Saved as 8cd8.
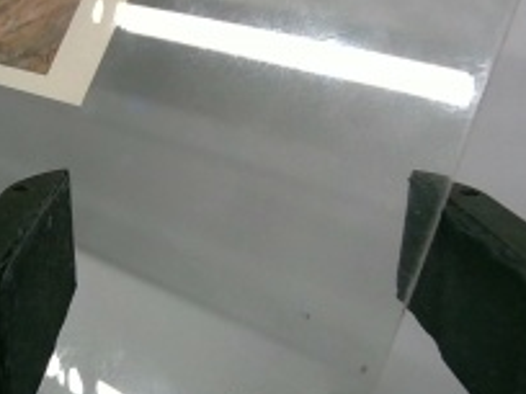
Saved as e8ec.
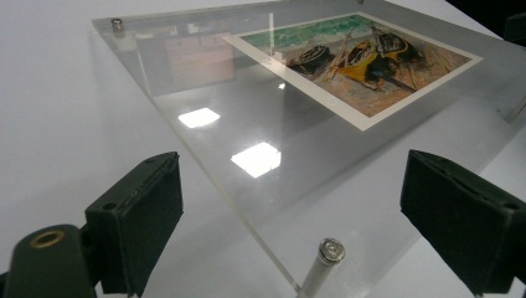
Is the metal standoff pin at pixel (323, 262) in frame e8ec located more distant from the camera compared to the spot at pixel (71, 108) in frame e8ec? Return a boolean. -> false
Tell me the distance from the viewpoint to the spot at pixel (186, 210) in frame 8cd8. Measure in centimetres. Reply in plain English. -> The depth at the spot at pixel (186, 210) in frame 8cd8 is 18.3 cm.
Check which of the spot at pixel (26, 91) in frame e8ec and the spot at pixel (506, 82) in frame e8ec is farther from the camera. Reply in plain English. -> Of the spot at pixel (26, 91) in frame e8ec and the spot at pixel (506, 82) in frame e8ec, the one sitting further away is the spot at pixel (506, 82) in frame e8ec.
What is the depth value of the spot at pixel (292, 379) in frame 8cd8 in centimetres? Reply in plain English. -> The spot at pixel (292, 379) in frame 8cd8 appears at a camera distance of 14.4 cm.
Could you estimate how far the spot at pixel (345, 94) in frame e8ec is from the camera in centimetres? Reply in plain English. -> The range from the camera to the spot at pixel (345, 94) in frame e8ec is 15.8 cm.
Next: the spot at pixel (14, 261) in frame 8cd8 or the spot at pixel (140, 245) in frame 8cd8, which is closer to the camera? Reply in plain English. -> From the camera's viewpoint, the closer of the spot at pixel (14, 261) in frame 8cd8 and the spot at pixel (140, 245) in frame 8cd8 is the spot at pixel (14, 261) in frame 8cd8.
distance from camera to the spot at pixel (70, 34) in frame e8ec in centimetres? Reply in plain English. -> The estimated depth of the spot at pixel (70, 34) in frame e8ec from the camera is 19.8 cm.
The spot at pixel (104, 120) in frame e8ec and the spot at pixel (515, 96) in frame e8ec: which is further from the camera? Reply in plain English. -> Of the spot at pixel (104, 120) in frame e8ec and the spot at pixel (515, 96) in frame e8ec, the camera is farther from the spot at pixel (515, 96) in frame e8ec.
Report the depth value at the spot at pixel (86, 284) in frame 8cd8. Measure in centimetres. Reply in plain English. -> The camera sees the spot at pixel (86, 284) in frame 8cd8 at a depth of 17.6 cm.
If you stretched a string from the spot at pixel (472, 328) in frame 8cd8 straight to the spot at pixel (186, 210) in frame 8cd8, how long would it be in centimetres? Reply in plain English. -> From the spot at pixel (472, 328) in frame 8cd8 to the spot at pixel (186, 210) in frame 8cd8 it is 11.4 cm.
